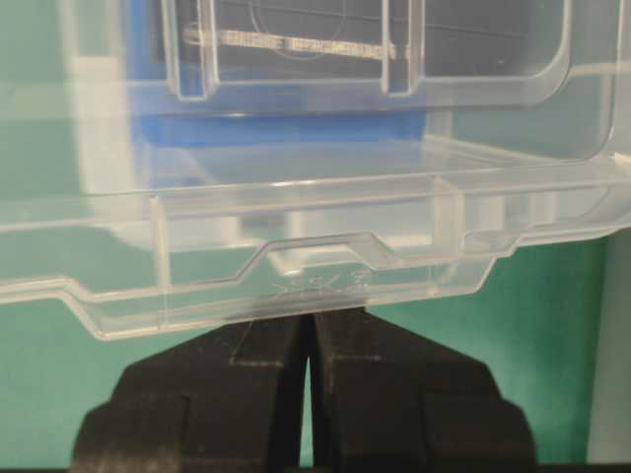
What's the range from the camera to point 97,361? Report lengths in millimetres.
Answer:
About 358 millimetres.
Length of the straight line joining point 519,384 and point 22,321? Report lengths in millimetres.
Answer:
It's about 316 millimetres.
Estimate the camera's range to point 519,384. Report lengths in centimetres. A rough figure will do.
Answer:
About 44 centimetres.
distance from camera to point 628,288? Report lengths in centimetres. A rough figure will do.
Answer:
About 42 centimetres from the camera.
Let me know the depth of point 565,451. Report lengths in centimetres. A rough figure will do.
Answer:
It's 46 centimetres away.
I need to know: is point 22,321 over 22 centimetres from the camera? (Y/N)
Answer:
Y
